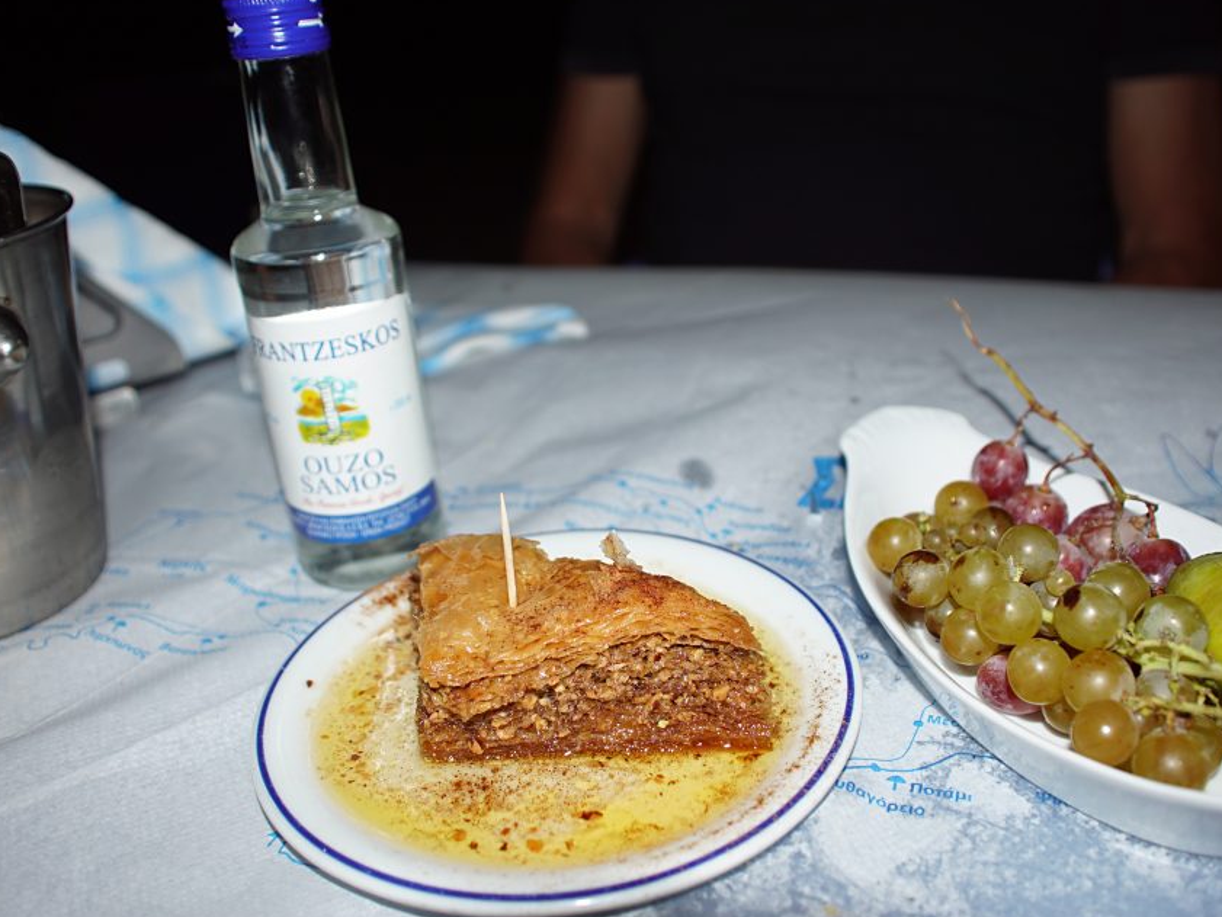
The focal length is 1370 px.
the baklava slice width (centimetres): 6.7
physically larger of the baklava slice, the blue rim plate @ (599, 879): blue rim plate
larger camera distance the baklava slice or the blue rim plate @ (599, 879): baklava slice
